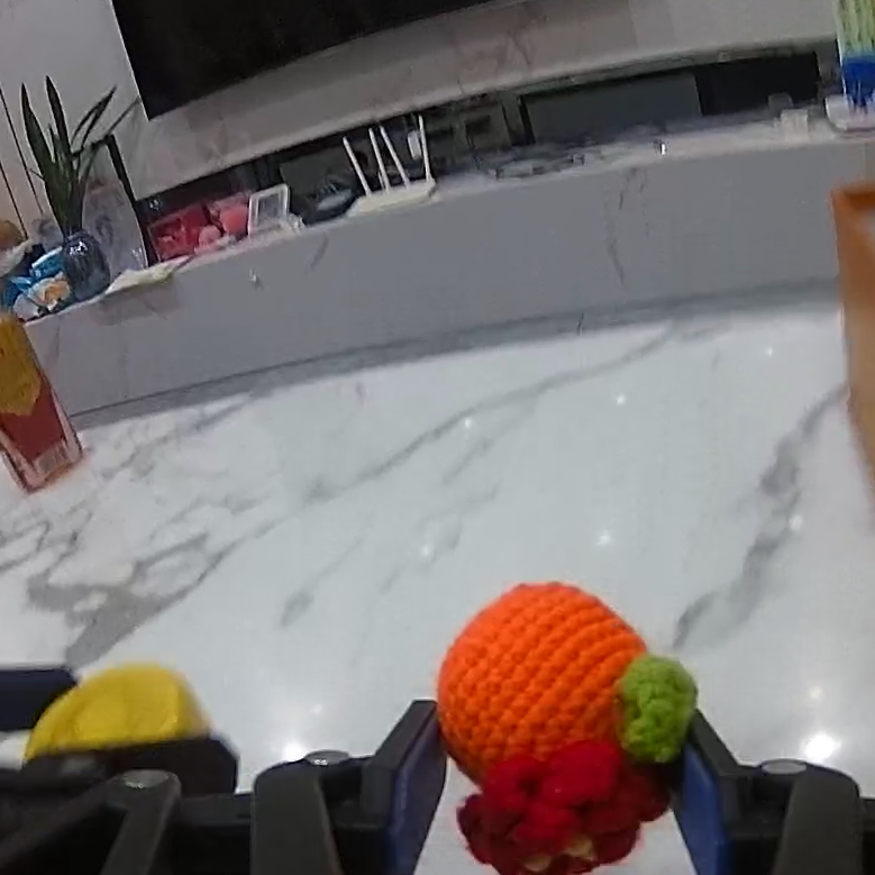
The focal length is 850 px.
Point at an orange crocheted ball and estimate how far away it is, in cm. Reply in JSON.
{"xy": [526, 684], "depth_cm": 13.1}
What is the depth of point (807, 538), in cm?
34.6
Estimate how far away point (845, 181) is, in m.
1.512
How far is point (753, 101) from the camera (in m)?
1.725
